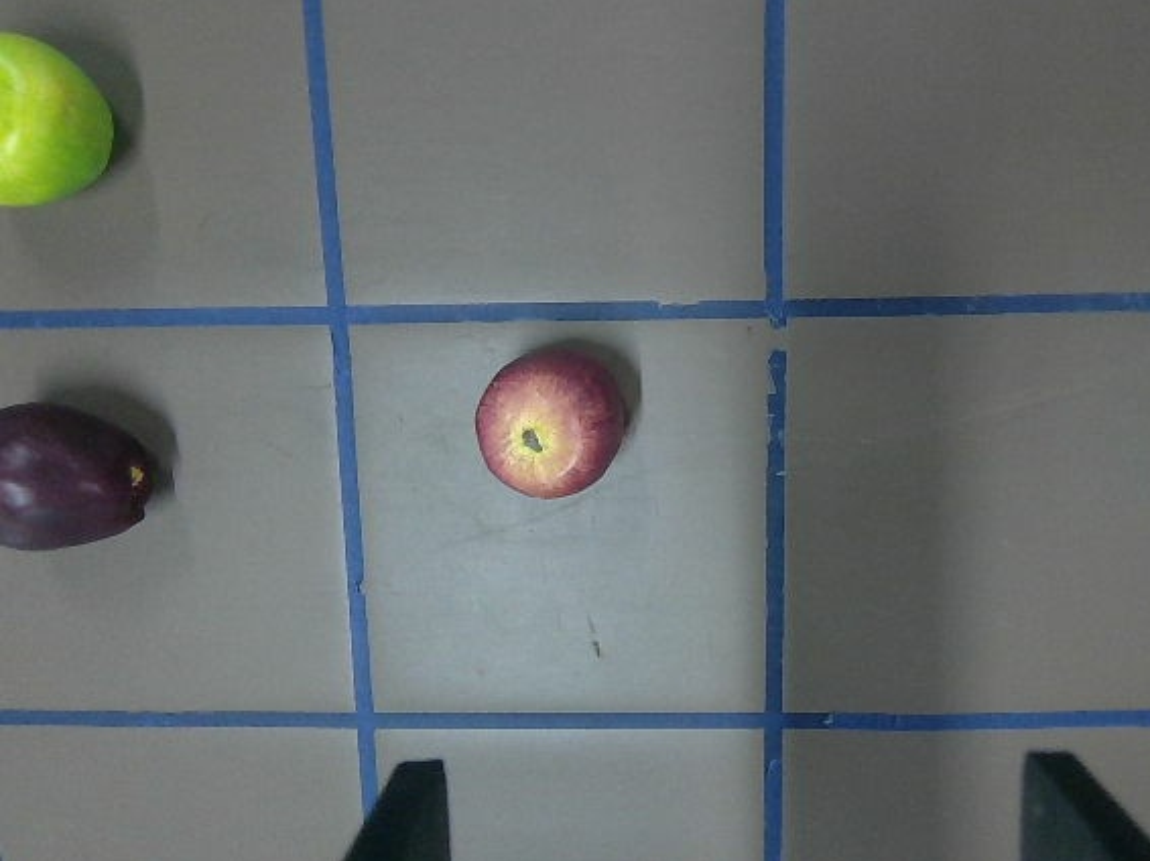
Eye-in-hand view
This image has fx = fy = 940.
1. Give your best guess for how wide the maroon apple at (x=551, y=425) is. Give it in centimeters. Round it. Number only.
7
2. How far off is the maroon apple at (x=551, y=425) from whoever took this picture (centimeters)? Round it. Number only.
46
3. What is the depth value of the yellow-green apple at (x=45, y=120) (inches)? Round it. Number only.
18
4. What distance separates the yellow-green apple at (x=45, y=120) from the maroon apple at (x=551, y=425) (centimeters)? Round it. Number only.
28
